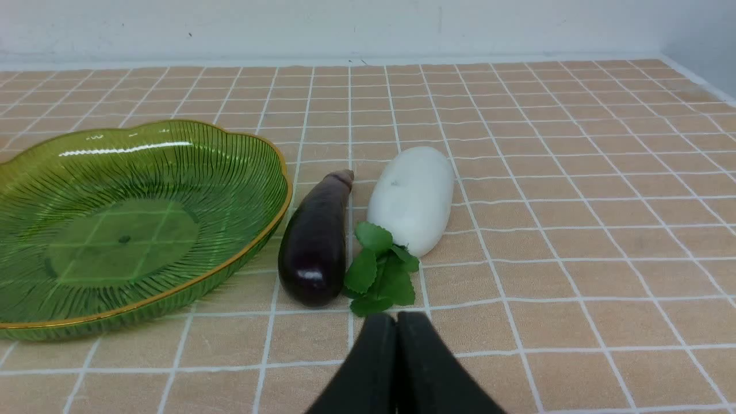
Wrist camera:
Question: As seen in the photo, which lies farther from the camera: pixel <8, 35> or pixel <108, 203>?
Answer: Pixel <8, 35>.

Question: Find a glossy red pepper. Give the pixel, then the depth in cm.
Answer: I can't answer that: there isn't a glossy red pepper in the photo.

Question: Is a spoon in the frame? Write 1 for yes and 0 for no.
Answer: 0

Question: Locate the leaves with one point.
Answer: <379, 271>

